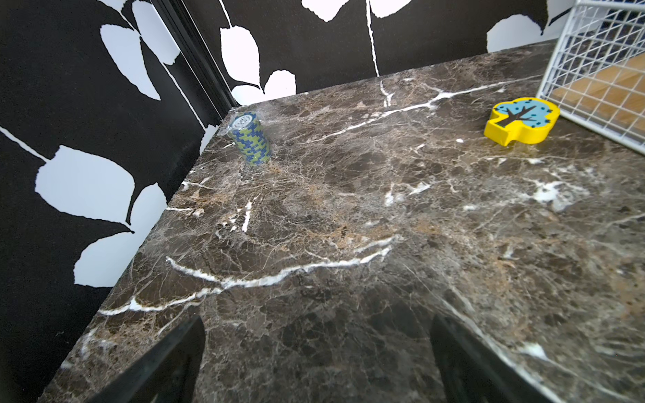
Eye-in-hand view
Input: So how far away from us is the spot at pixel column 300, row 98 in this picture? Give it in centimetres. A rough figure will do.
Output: 39 cm
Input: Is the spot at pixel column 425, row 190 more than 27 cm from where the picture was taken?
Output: no
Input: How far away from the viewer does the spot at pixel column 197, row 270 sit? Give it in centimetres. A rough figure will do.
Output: 22 cm
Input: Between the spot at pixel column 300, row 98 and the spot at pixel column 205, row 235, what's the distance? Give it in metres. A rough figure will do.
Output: 0.26 m
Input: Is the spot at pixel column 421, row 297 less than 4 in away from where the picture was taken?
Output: no
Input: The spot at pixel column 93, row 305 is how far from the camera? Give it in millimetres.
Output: 249 mm
